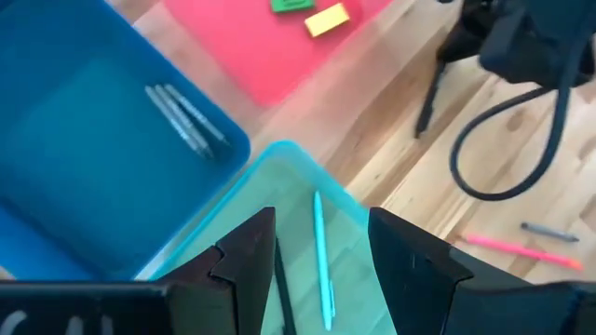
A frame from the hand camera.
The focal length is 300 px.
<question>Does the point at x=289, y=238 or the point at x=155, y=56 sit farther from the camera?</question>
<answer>The point at x=289, y=238</answer>
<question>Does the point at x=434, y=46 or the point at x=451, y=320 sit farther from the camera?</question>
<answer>The point at x=434, y=46</answer>
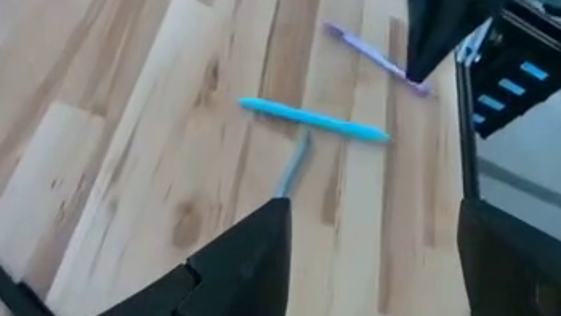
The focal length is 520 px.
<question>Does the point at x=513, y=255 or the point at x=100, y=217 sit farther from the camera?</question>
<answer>The point at x=100, y=217</answer>
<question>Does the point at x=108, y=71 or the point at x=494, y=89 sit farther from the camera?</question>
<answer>The point at x=494, y=89</answer>
